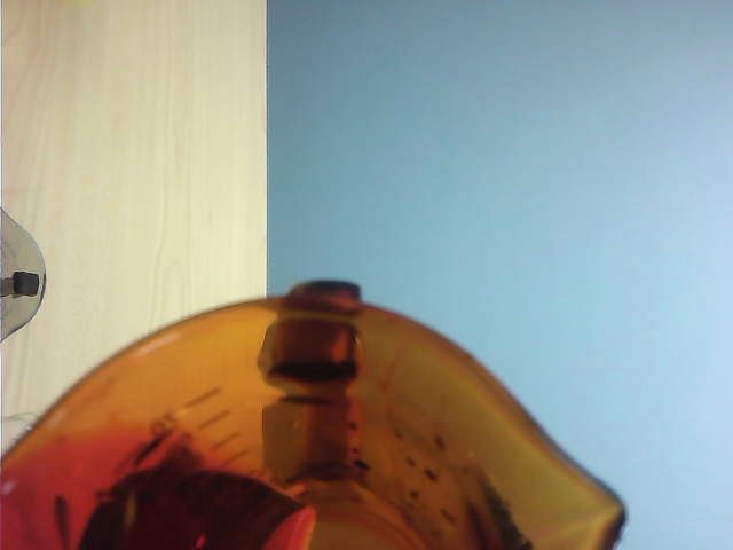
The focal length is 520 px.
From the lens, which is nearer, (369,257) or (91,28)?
(91,28)

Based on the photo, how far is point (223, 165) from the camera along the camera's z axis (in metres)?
0.60

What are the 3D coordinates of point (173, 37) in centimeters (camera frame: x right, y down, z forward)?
(-19.9, -23.5, 52.1)

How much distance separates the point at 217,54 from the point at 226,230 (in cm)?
20.6

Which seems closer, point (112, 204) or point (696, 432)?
point (112, 204)

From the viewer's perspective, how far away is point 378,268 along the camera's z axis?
650mm

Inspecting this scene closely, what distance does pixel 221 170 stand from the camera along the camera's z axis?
1.952 ft

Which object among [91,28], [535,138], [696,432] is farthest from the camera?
[535,138]

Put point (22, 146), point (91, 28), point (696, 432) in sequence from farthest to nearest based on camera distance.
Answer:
point (696, 432) > point (91, 28) > point (22, 146)

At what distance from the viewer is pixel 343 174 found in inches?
26.92

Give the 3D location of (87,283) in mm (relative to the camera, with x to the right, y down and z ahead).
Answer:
(-211, 8, 387)

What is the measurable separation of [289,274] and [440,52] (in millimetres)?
348

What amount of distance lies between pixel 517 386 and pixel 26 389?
46.4cm

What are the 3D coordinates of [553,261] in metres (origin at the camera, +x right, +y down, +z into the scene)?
(0.207, -0.013, 0.599)

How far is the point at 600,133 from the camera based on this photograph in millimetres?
607

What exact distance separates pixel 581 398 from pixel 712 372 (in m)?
0.13

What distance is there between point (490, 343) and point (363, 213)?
22.6 centimetres

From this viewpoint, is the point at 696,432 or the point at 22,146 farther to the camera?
the point at 696,432

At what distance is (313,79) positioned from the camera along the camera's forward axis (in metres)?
0.72

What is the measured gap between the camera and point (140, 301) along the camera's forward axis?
0.44 m

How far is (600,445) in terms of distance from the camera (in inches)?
21.98

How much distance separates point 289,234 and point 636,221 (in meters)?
0.42

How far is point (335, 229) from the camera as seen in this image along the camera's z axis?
67.4 cm
